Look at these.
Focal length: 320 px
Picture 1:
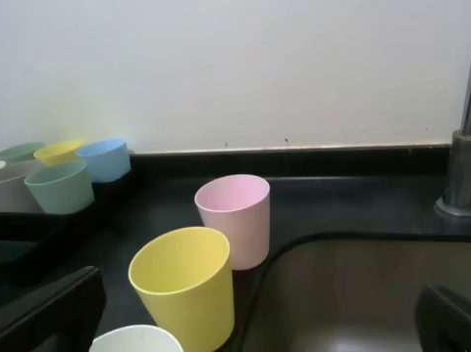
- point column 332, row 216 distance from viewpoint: 390 mm
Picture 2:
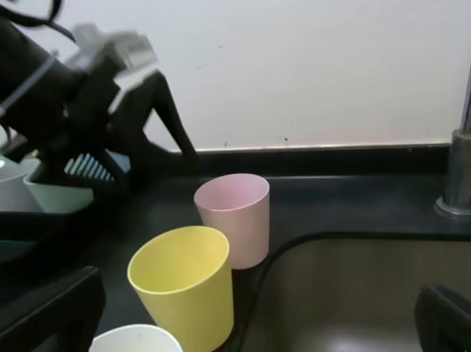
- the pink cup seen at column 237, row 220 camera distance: 303 mm
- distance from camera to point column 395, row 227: 352 mm
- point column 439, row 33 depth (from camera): 394 mm
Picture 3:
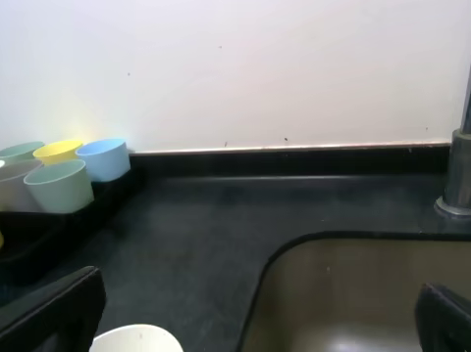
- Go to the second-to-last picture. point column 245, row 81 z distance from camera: 485 mm
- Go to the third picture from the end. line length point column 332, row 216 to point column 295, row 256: 79 mm
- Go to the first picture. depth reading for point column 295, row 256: 348 mm
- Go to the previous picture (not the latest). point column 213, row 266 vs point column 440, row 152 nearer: Point column 213, row 266
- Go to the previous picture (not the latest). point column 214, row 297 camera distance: 232 mm
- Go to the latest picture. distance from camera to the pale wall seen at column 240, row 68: 478 mm
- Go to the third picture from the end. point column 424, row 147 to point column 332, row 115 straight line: 138 mm
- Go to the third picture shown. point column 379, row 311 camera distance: 270 mm
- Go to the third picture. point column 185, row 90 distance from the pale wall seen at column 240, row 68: 98 mm
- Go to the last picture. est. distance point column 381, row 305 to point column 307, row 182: 230 mm
